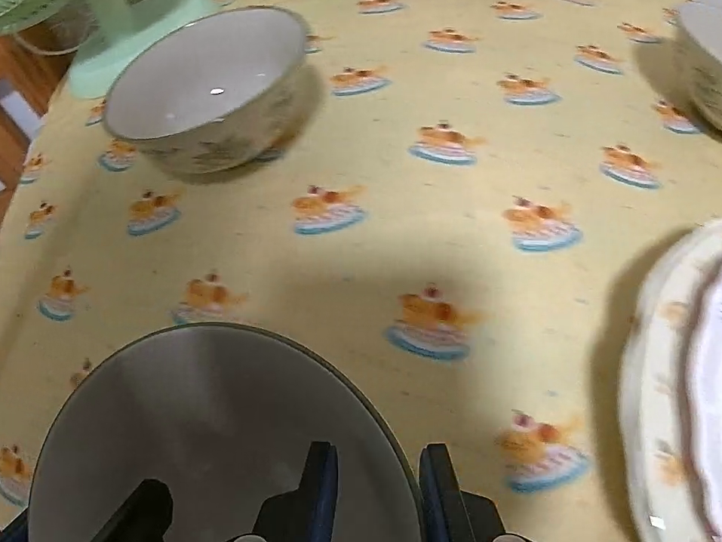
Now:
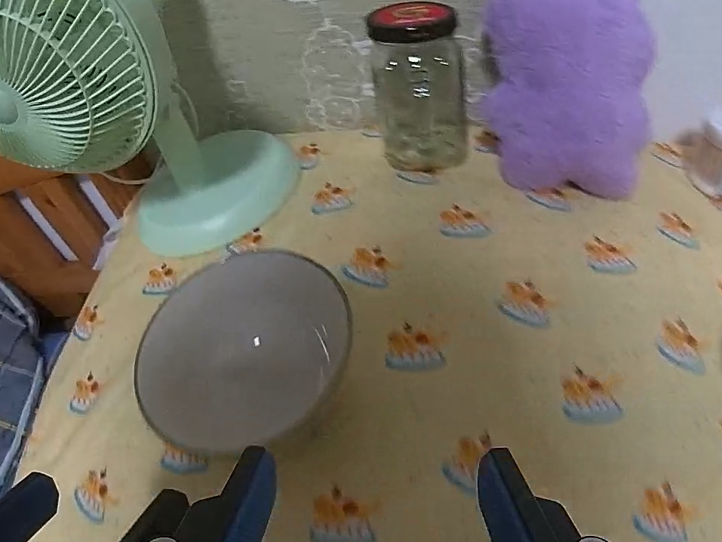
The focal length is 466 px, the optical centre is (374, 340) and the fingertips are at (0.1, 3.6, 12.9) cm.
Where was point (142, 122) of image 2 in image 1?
out of view
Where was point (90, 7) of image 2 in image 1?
out of view
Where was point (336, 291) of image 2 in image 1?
[286, 14]
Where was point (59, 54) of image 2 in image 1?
out of view
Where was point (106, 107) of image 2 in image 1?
out of view
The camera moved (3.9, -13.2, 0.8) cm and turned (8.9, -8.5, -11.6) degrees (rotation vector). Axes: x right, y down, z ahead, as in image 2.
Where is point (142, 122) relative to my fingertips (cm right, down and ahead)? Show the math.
Same point in image 1: out of view, so can't triangulate
Depth: about 25.3 cm
Right of the camera: about -15.2 cm
Down from the camera: about -14.3 cm
Offset = (right, down, depth) - fingertips = (-15.2, -14.3, 25.3) - (0.1, 3.6, 12.9) = (-15.3, -17.9, 12.4) cm
Between the fingers? no
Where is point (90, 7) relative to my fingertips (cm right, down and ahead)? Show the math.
Same point in image 1: out of view, so can't triangulate
Depth: about 16.3 cm
Right of the camera: about -15.0 cm
Down from the camera: about -17.6 cm
Offset = (right, down, depth) - fingertips = (-15.0, -17.6, 16.3) - (0.1, 3.6, 12.9) = (-15.1, -21.2, 3.4) cm
Between the fingers? no
